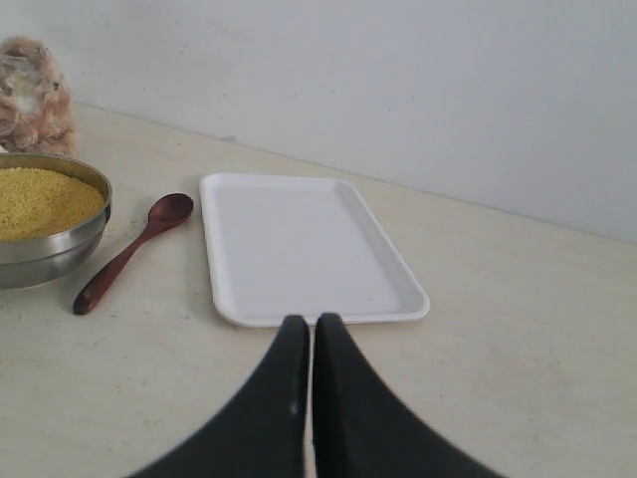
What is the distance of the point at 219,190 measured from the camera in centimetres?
58.1

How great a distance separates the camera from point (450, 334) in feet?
1.442

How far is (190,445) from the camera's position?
2.60 inches

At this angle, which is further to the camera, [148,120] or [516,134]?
[148,120]

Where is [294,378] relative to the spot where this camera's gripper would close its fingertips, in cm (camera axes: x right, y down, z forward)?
(-0.3, -0.4, -3.5)

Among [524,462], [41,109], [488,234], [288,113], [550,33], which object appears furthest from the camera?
[288,113]

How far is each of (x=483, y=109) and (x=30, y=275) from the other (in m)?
0.524

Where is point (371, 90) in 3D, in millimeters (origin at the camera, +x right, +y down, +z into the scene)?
(72, -166, 636)

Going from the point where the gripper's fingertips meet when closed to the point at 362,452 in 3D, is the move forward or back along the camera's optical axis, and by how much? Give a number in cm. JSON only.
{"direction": "back", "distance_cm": 5.6}

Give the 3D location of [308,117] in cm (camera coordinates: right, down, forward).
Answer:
(-1.1, -13.8, 67.3)

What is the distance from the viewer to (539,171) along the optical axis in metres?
0.647

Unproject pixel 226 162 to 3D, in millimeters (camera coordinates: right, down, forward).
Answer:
(-119, -73, 651)

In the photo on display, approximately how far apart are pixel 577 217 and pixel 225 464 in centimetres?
71.0

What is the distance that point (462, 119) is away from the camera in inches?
24.87

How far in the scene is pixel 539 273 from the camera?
0.563 meters

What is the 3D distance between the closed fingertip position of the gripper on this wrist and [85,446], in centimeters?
23.9

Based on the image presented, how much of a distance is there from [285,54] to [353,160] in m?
0.170

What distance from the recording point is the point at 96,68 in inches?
27.57

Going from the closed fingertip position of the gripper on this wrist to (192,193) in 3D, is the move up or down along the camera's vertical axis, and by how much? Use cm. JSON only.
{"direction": "up", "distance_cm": 6.0}

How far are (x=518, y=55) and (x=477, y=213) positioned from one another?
205 mm

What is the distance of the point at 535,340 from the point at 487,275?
0.096m

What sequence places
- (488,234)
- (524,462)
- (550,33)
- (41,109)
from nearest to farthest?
(524,462), (41,109), (550,33), (488,234)

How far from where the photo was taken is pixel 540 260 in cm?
58.9

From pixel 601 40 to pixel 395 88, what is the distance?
23.3 cm

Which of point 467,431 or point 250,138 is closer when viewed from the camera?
point 467,431

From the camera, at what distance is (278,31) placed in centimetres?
62.4

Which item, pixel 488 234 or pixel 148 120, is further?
pixel 148 120
